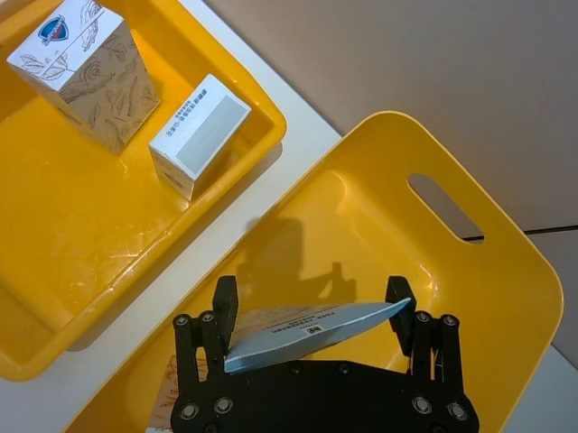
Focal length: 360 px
[request] Need depth of the spot at pixel (135, 107) from the camera. (Unit: cm) Roughly is fine.
[reply] ~28cm
[request] Need depth of the spot at pixel (532, 142) from the camera. (Unit: cm) Roughly is fine.
[reply] ~22cm
[request] Need depth of the spot at pixel (174, 236) from the camera. (Unit: cm) Roughly is fine.
[reply] ~24cm
